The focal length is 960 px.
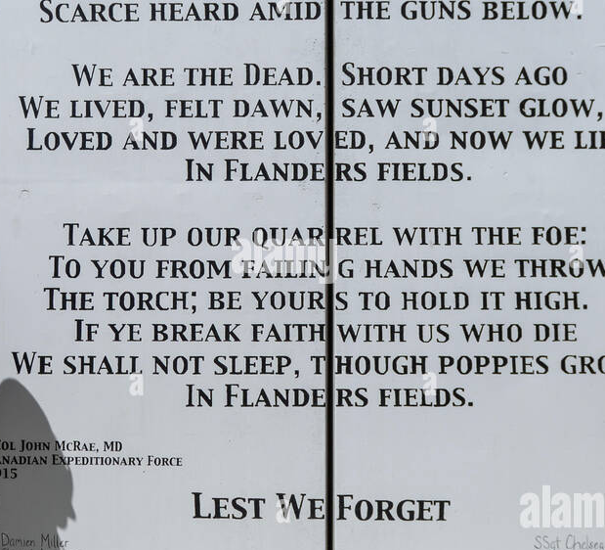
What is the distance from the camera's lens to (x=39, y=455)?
14.3ft

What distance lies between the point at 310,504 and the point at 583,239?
5.64ft

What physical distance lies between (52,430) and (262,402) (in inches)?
38.0

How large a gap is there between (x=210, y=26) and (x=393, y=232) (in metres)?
1.26

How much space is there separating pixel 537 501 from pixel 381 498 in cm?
70

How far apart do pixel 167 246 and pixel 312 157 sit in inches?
30.5

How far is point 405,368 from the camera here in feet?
14.3

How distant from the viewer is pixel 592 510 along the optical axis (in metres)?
4.32

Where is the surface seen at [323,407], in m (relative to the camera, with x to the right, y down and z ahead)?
(0.09, 0.60, 4.35)

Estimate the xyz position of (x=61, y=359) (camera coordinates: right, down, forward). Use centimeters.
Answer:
(-110, 39, 438)

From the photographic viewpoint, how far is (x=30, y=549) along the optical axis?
433cm

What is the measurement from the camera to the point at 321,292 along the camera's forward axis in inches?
172

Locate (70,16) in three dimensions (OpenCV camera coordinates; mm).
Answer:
(-1069, -1191, 4463)

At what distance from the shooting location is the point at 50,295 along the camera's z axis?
4.38 metres

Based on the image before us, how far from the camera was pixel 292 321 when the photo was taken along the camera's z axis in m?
4.37

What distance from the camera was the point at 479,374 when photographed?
172 inches

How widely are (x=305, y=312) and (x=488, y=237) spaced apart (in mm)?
898

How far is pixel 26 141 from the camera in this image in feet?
14.5
